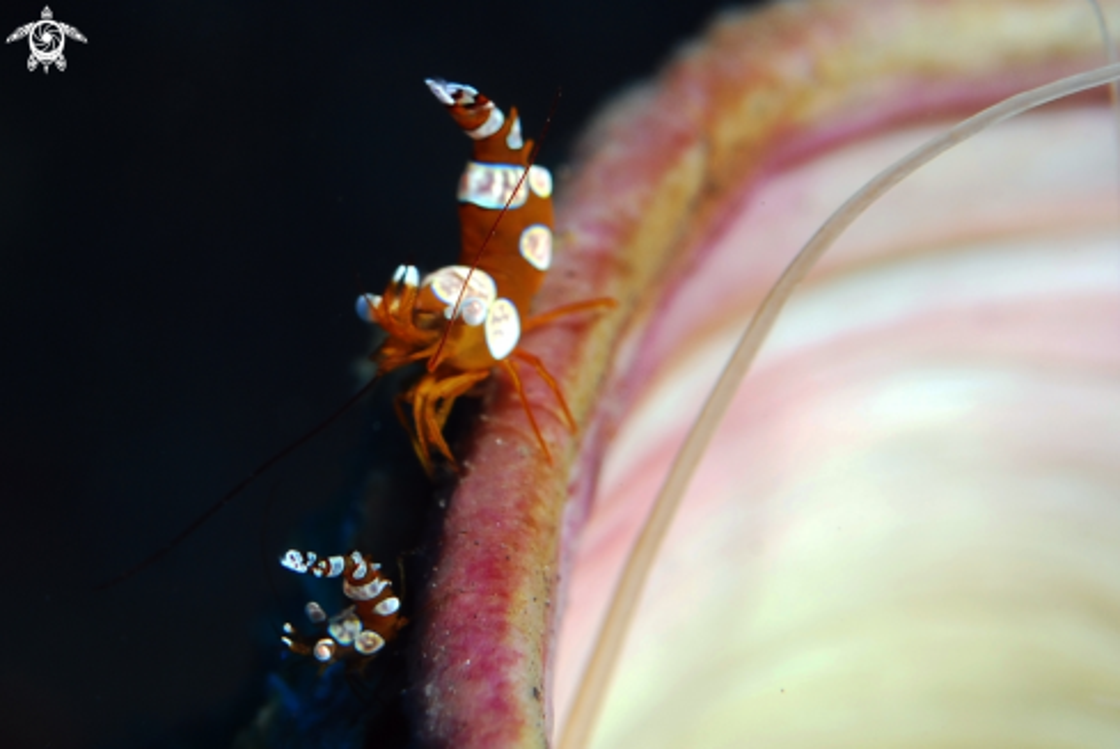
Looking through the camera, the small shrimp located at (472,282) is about 57 mm away.
